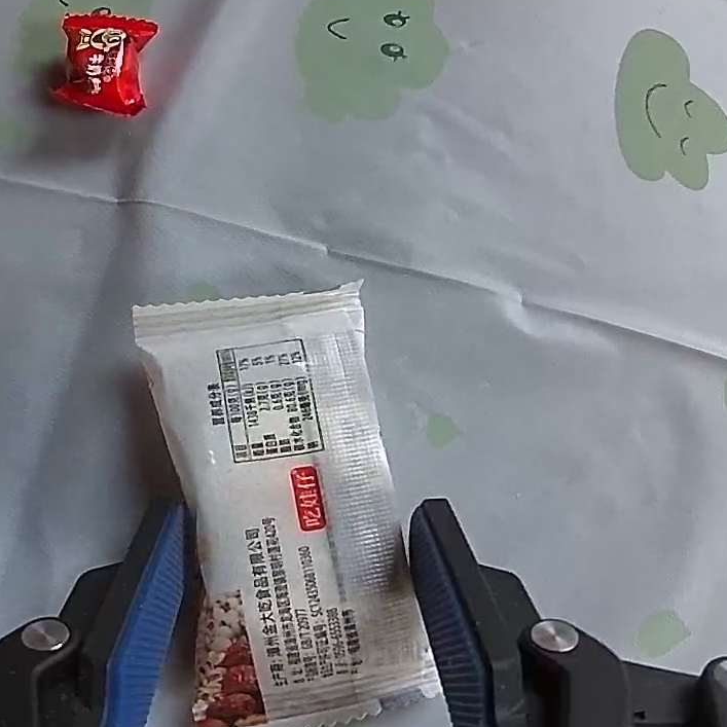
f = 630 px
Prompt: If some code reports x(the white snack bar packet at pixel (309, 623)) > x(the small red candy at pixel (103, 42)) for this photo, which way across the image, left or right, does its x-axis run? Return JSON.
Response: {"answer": "right"}

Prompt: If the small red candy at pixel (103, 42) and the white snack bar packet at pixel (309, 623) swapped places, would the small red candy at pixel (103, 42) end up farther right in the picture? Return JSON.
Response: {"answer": "yes"}

